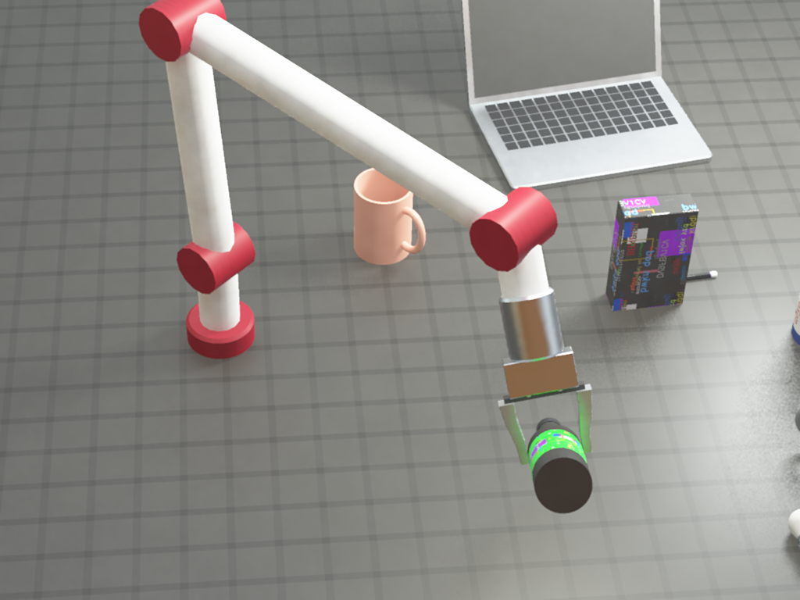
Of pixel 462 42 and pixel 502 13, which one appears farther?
pixel 462 42

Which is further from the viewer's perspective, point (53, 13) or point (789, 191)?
point (53, 13)

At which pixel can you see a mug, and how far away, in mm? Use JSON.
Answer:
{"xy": [383, 219], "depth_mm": 2330}

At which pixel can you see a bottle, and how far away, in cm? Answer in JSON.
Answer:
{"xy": [558, 467], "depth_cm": 183.1}

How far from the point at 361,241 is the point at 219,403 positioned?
1.065 ft

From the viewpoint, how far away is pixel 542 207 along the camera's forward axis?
6.204 feet

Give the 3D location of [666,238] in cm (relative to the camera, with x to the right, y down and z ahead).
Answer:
(33.7, -7.8, 225.3)

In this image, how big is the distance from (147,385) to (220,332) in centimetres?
11.2

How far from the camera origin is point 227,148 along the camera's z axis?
2562mm

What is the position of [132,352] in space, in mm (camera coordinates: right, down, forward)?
(-337, 67, 2248)

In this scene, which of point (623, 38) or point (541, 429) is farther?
point (623, 38)

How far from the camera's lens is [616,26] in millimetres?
2652

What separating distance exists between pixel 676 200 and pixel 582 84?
0.474 metres

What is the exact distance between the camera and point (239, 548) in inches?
79.39

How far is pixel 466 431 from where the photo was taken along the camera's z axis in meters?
2.159

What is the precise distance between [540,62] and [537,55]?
0.45 inches

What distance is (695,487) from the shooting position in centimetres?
210.1

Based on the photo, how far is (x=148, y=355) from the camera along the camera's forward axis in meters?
2.245

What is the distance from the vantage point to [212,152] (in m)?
2.060
